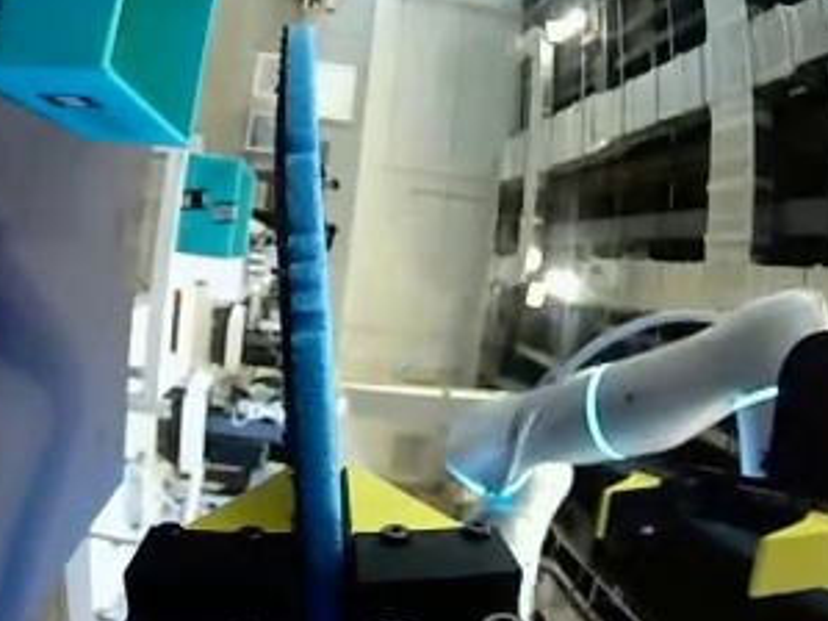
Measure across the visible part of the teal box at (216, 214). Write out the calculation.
Physical size: about 28.8 cm
Edge pixels: (210, 257), (225, 155)
Size in pixels = sqrt((225 - 210)^2 + (257 - 155)^2) = 103 px
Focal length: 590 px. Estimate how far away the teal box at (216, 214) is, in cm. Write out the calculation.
Depth = focal length * physical size / size in pixels = 590 * 28.8 / 103 = 165.0 cm
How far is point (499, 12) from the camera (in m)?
7.588
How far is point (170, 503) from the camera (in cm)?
382.7
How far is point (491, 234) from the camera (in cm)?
749.9
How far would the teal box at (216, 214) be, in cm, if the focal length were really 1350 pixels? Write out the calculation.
Depth = focal length * physical size / size in pixels = 1350 * 28.8 / 103 = 377.5 cm
